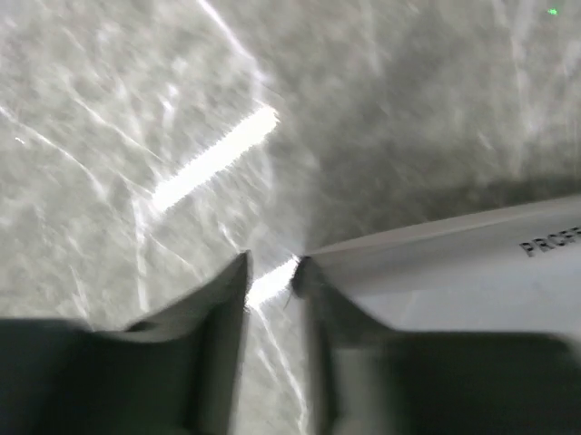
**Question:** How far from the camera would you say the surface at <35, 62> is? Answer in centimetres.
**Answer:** 20.5

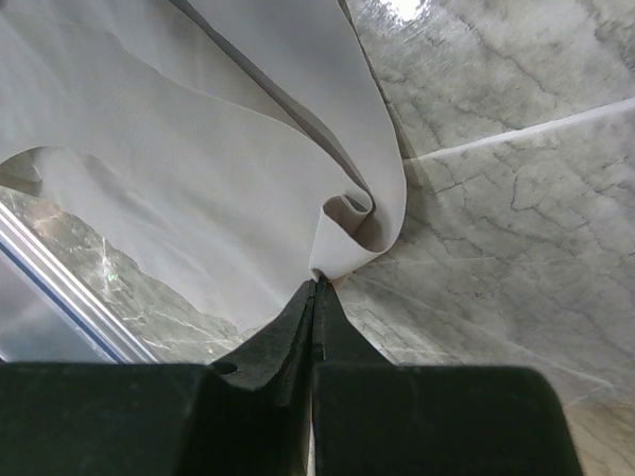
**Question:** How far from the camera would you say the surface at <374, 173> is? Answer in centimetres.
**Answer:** 12.6

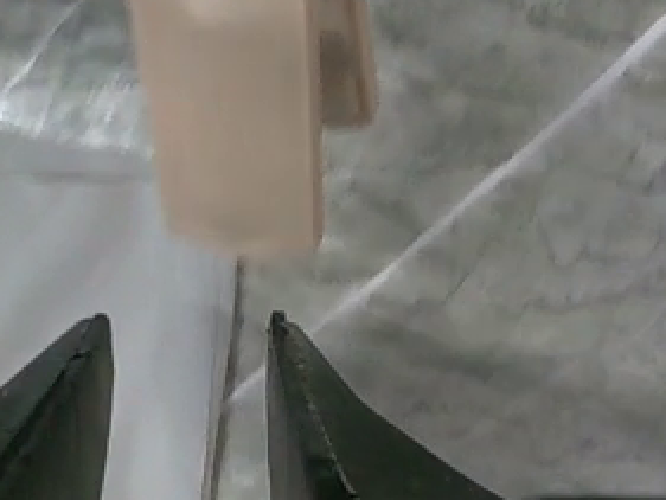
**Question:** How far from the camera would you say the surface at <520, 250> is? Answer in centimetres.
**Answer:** 17.1

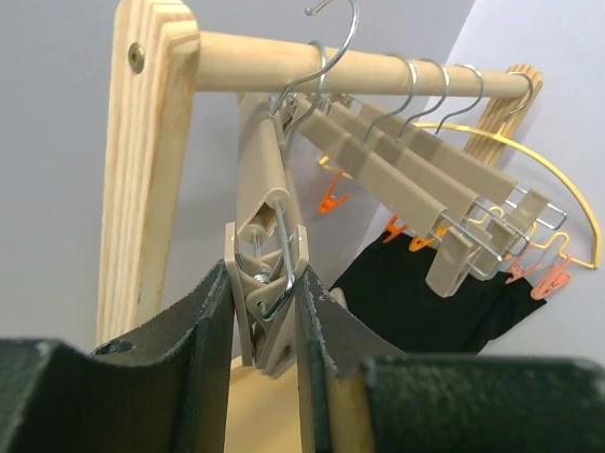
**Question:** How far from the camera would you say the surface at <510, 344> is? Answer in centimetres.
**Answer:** 70.2

